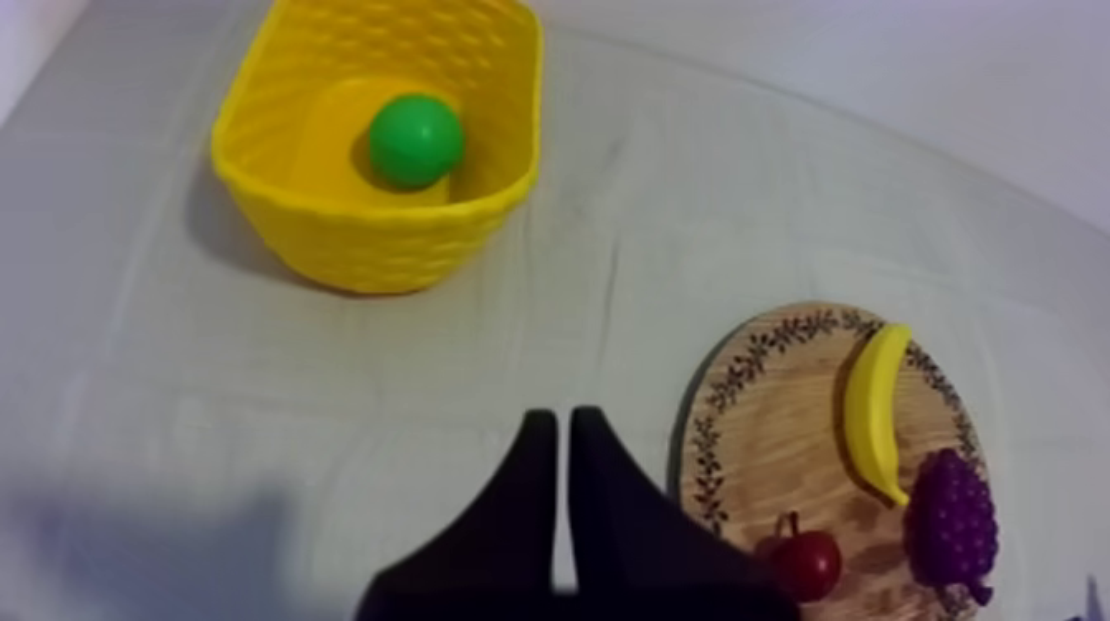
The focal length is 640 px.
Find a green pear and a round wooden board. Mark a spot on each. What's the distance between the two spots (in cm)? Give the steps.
Green pear: at (415, 141), depth ≈ 42.6 cm
Round wooden board: at (750, 405), depth ≈ 45.1 cm
Offset in the image plane ≈ 30.4 cm
Depth offset = 45.1 − 42.6 = 2.5 cm
Distance = √(offset in the image plane² + depth offset²) = √(30.4² + 2.5²) = 30.5 cm
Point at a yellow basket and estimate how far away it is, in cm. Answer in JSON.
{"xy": [298, 207], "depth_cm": 32.1}
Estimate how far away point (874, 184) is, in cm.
65.0
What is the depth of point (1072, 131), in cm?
65.5
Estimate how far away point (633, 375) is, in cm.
45.6
